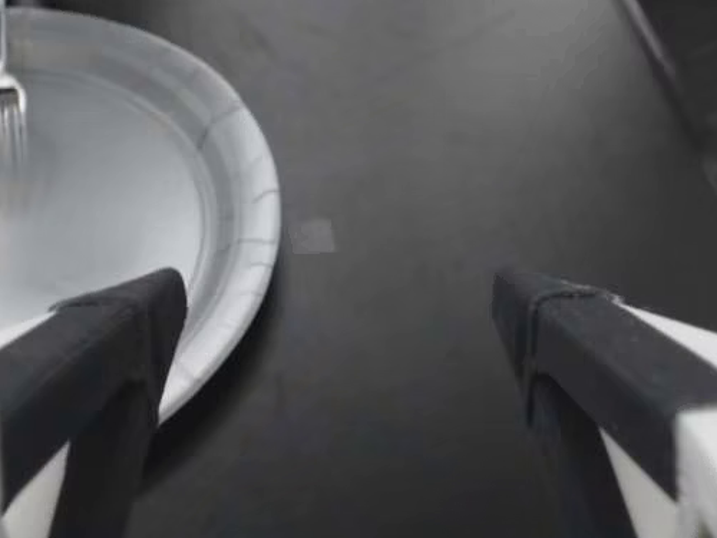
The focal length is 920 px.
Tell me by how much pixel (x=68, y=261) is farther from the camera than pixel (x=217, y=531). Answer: ~5.1 cm.
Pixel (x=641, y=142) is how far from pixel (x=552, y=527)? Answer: ~20.4 cm.
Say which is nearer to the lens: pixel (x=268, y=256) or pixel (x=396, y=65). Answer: Pixel (x=268, y=256).
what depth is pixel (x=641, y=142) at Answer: ~44.4 cm.
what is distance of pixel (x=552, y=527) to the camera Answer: ~32.9 cm.
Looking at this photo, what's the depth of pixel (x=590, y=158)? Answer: ~43.4 cm.
